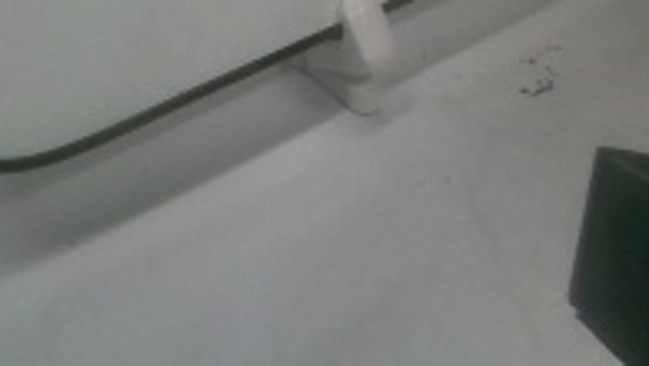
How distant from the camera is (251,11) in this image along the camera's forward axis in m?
0.180

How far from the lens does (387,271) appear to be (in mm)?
179

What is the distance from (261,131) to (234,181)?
0.068 ft

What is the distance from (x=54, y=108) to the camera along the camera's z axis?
0.501ft

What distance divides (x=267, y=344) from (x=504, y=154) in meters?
0.089

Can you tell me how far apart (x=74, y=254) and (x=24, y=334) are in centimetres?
2.3

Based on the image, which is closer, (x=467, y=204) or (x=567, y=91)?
(x=467, y=204)

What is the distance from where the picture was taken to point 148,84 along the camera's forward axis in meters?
0.165

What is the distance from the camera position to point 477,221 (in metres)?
0.194

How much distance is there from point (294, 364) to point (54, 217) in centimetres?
6.9

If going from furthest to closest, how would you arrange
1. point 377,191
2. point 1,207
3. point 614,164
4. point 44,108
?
point 377,191, point 1,207, point 44,108, point 614,164

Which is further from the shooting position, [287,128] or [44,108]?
[287,128]

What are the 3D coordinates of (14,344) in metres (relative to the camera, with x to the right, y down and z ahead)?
(-0.068, 0.036, 0.151)

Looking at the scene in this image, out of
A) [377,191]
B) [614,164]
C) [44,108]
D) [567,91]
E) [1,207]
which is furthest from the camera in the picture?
[567,91]

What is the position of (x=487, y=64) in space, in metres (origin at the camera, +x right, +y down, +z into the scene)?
(0.049, -0.037, 0.237)

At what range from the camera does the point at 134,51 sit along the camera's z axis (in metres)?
0.163

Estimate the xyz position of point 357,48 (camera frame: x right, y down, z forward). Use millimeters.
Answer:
(8, -36, 196)

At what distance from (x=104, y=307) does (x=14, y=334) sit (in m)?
0.021

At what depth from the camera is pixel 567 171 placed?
211 mm

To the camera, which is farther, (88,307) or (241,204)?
(241,204)

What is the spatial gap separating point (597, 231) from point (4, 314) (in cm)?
12.1

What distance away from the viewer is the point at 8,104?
14.6 cm

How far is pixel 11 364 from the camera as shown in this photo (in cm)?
14.8
